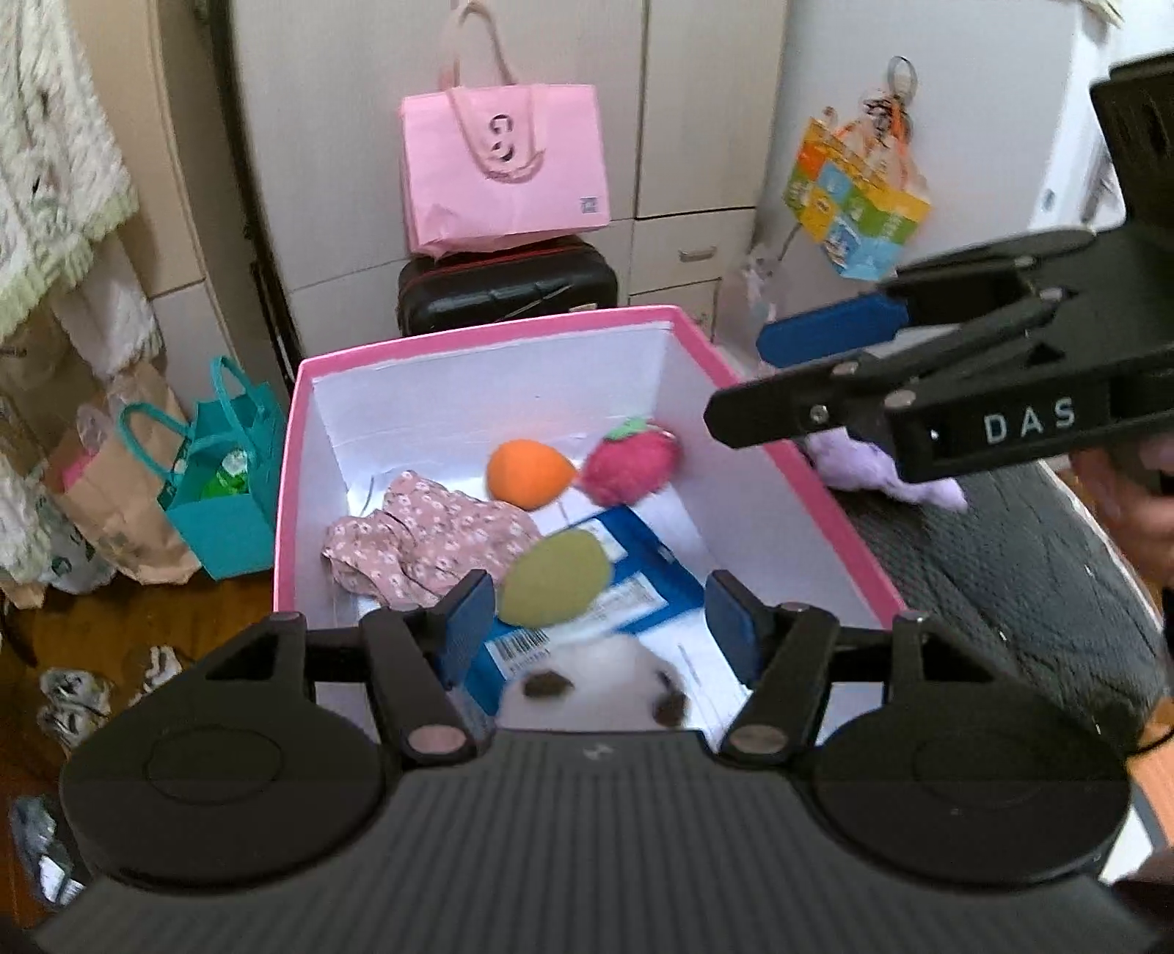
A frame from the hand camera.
Which has the larger depth value, the white plush or the green sponge at pixel (554, 580)?
The green sponge

Which has the larger depth value, the pink plush strawberry or the floral cloth?
The pink plush strawberry

Estimate the distance from the camera to the orange sponge at pixel (529, 472).
305 mm

How far is the white plush at pixel (593, 687) away from the green sponge at pixel (554, 580)?
70 mm

In this image, is the pink plush strawberry narrower than 30 mm?
No

How far is the pink box from me, looking through this camera?
272 mm

